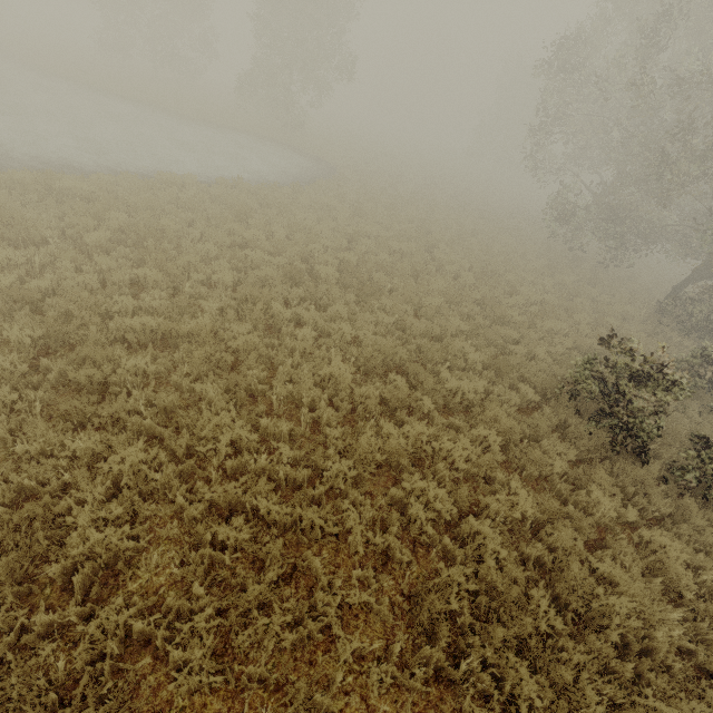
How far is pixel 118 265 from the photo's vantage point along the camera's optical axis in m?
8.37

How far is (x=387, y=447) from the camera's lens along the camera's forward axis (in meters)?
5.88

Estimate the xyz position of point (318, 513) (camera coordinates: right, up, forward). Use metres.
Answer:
(-0.49, -2.00, 4.57)

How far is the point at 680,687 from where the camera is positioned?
4.62m

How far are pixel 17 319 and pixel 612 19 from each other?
2736 cm

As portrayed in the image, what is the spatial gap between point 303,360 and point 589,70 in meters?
25.8

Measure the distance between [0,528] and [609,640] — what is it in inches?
298

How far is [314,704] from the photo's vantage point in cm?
357

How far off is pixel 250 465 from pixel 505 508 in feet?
13.3

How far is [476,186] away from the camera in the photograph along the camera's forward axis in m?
34.4

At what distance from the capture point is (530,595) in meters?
4.96

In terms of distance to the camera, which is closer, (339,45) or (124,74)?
(339,45)

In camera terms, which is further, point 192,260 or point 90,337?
point 192,260

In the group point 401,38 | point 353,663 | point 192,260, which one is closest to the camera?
point 353,663

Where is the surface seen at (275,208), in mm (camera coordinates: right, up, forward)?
(-3151, 5758, 13906)

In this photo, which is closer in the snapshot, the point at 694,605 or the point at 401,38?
the point at 694,605

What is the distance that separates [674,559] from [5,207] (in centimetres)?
1516

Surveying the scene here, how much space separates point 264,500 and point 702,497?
8.48 metres

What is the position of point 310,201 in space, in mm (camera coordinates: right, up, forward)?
(-2099, 7057, 16188)

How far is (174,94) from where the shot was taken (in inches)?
1127

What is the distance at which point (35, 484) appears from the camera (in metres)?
4.28

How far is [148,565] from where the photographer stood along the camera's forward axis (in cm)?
403

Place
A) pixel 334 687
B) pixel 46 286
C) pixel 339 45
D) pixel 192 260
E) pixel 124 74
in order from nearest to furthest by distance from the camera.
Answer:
pixel 334 687, pixel 46 286, pixel 192 260, pixel 339 45, pixel 124 74
